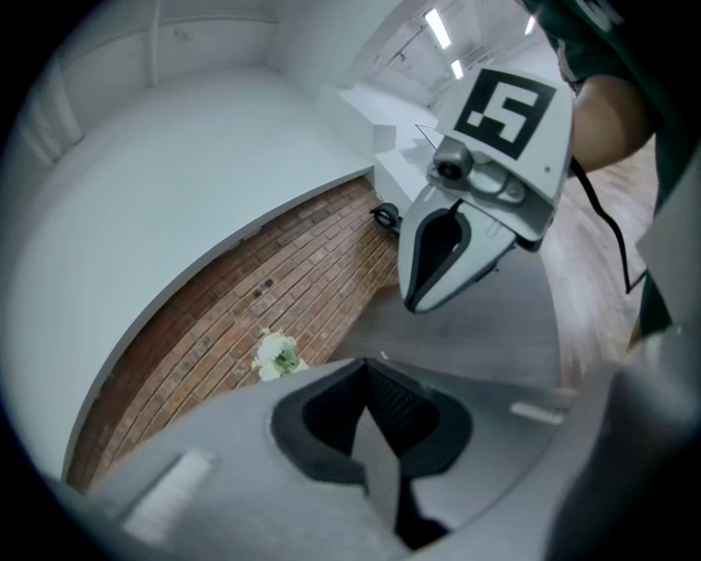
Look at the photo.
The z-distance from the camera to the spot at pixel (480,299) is 16.2in.
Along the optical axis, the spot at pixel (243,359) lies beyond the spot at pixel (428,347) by 5.7in.
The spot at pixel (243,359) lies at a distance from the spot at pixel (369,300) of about 27.5in.
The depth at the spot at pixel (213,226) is 19.8in.
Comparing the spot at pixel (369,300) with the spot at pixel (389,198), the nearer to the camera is the spot at pixel (369,300).
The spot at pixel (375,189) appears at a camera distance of 48.3in.
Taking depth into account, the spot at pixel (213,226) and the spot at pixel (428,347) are 33.7in apart.
